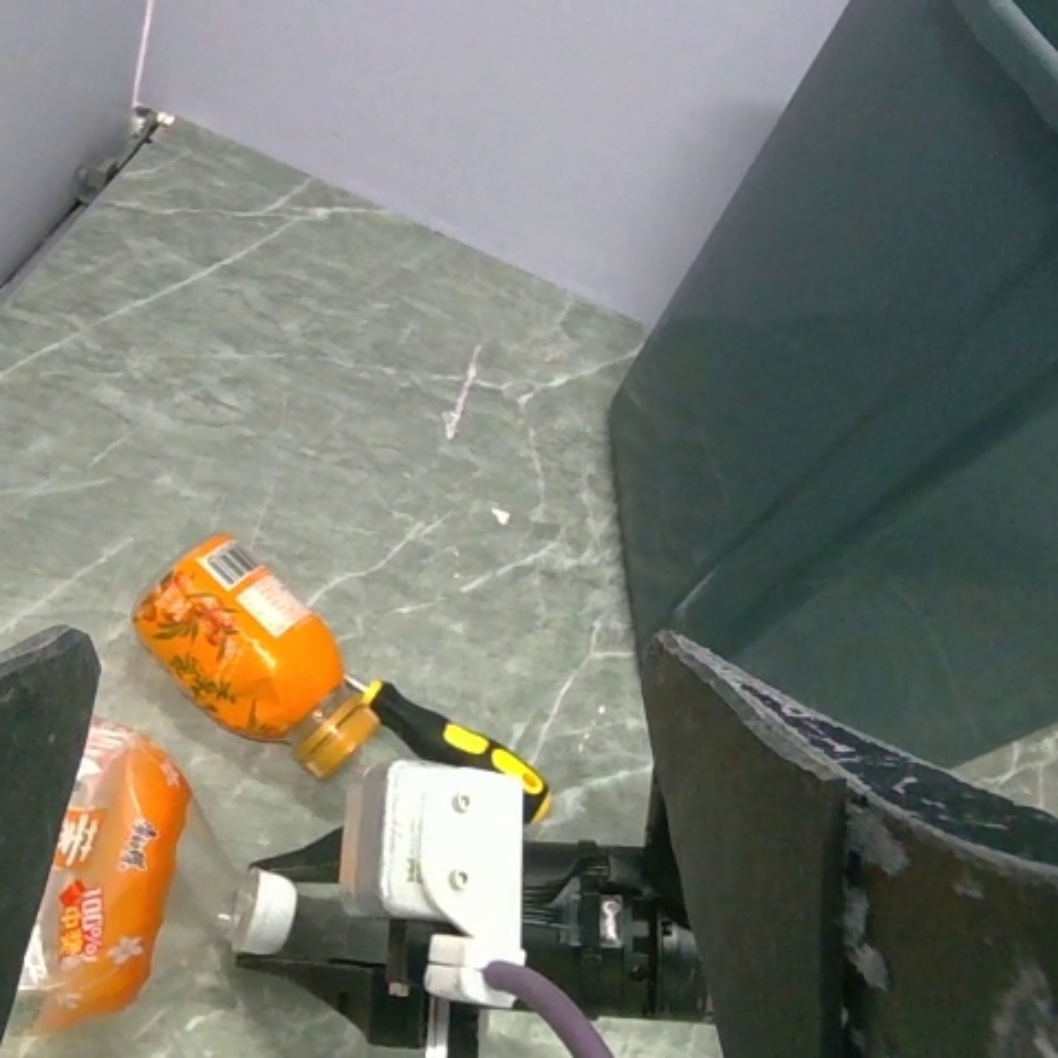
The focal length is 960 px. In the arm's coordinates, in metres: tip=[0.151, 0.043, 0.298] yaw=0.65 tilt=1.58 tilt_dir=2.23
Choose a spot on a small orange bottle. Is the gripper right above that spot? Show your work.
Small orange bottle: at (230, 629)
Where the gripper would land: (135, 1013)
Offset right in the picture ≈ 0.010 m
Offset up in the picture ≈ 0.152 m
Picture right, in the arm's axes = (cos(yaw), sin(yaw)) = (cos(0.65), sin(0.65)) = (0.796, 0.605)
Picture up, in the arm's axes = (-sin(yaw), cos(yaw)) = (-0.605, 0.796)
Move = offset right · picture right + offset up · picture up = 0.010 · (0.796, 0.605) + 0.152 · (-0.605, 0.796) = (-0.084, 0.127) m
New position = tip + move = (0.151, 0.043) + (-0.084, 0.127) = (0.067, 0.170) m
Distance to move = √((-0.084)² + 0.127²) = 0.152 m
Lined up (within 0.02 m)? 0.152 ≥ 0.02, so no
